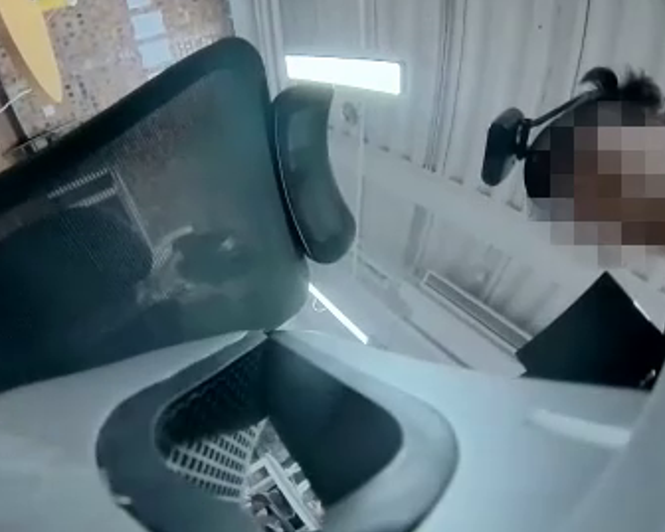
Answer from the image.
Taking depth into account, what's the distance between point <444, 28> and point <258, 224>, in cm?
194.8 cm

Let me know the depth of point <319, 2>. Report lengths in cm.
180.3 cm

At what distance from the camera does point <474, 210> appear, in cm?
211.4 cm

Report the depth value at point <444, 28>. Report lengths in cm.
152.2 cm

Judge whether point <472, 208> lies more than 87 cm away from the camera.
Yep

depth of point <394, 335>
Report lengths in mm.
3466 mm

